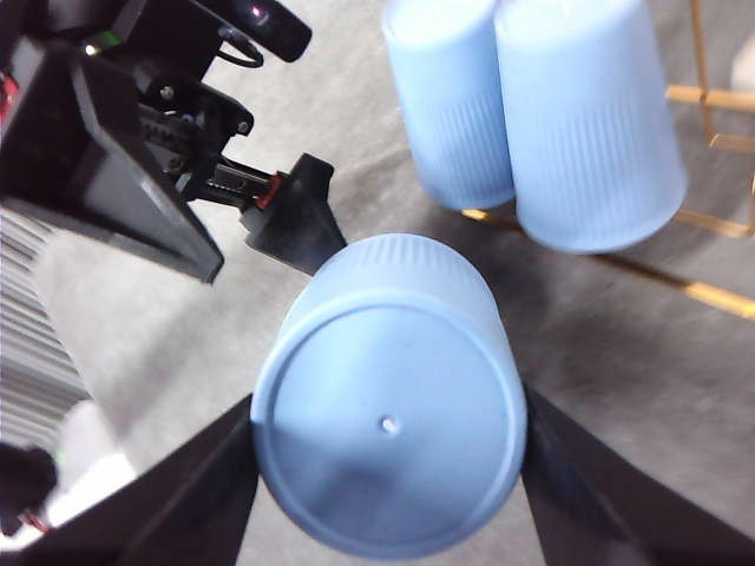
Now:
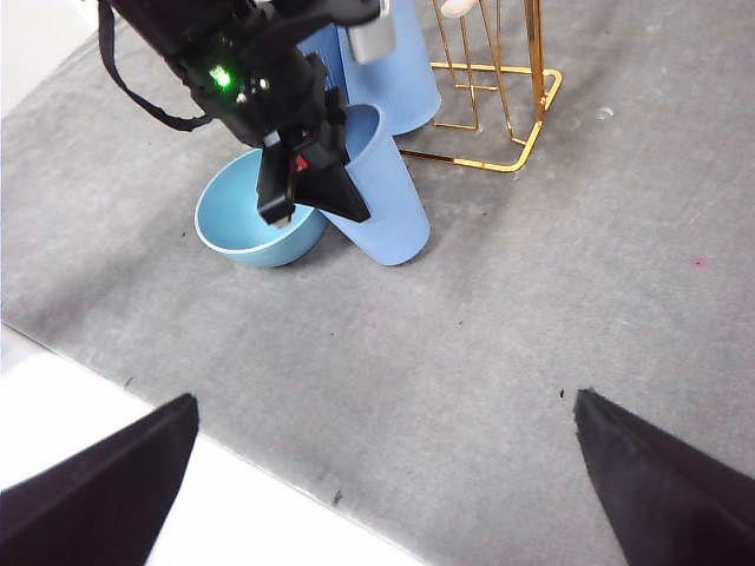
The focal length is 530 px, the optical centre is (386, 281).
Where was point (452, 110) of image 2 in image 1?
[701, 185]
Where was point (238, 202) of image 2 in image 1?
hidden
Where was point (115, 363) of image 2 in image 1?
hidden
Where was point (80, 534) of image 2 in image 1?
on the gripper
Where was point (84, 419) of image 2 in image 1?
out of view
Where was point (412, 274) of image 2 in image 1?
hidden
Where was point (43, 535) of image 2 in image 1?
on the gripper
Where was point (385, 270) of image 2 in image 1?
hidden
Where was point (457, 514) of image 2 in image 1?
out of view
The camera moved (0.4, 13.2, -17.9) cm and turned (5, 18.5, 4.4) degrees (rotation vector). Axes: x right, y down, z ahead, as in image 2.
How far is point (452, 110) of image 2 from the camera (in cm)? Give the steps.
Same point in image 1: (701, 185)
Lens distortion: small
Corrected for the turn = (701, 185) rotated by (-5, -18.5, -4.4) degrees = (493, 226)
Parallax in y = 226 − 110 = 116 px
Pixels from centre = 226 − 281 = -55 px
Depth = (focal length × move down − pixels from centre × move ahead) / parallax = (530 × 13.2 − (-55) × (-17.9)) / 116 = (6996 − 984.5) / 116 = 6011.5 / 116 = 51.8 cm
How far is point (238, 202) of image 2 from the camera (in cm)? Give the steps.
Same point in image 1: hidden, so can't triangulate
Estimated depth ≈ 48.9 cm
